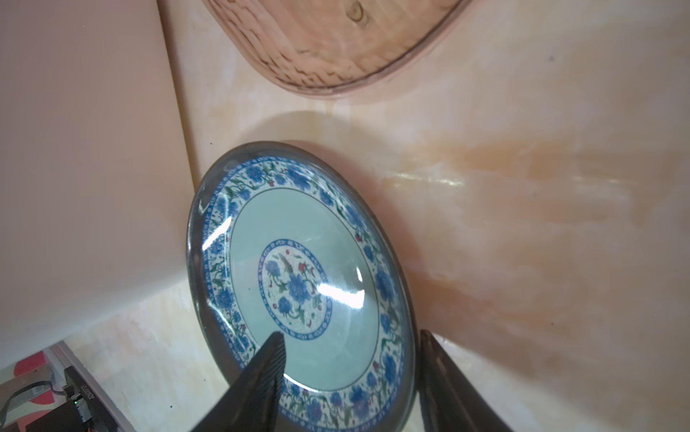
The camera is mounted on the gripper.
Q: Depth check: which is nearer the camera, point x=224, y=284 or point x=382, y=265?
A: Point x=382, y=265.
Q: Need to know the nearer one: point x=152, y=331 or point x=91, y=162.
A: Point x=91, y=162.
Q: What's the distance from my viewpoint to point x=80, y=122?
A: 113mm.
